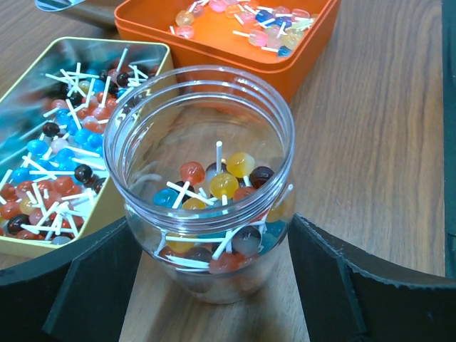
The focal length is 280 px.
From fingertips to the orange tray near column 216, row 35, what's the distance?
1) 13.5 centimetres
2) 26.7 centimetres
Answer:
2)
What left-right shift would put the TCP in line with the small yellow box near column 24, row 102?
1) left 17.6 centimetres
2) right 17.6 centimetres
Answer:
1)
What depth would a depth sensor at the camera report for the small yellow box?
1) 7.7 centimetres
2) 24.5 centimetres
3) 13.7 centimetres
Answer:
2)
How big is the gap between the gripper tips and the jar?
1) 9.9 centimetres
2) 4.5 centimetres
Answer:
2)
